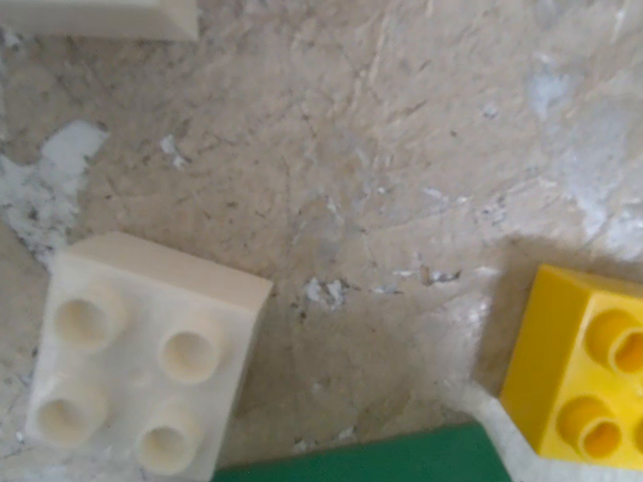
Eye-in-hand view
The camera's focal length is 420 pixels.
Between the desk located at <420, 135> and the point at <280, 275>, what's the distance, in m? Just the number.
Answer: 0.039
Depth of the point at <280, 275> from the viewer, in m? Just the number.
Answer: 0.090
What's the depth to the desk located at <420, 135>, in m? Just the number.
Answer: 0.084
Of the point at <154, 303> and the point at <318, 402>, which lies nearer to the camera?
Answer: point at <154, 303>
Find the distance between the yellow brick located at <623, 370> and the camera. Give it in m. Just the number.
Answer: 0.068
what's the gap in depth from the point at <237, 366> to the point at <376, 394>
Give it in m. Just the number.
Answer: 0.021
